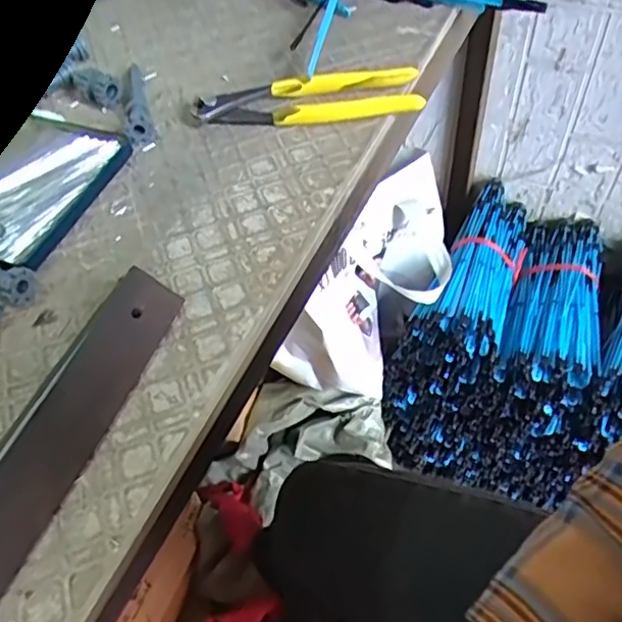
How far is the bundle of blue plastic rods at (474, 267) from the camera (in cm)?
84.0
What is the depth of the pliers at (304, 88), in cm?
45.0
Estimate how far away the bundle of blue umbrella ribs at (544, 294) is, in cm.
82.1
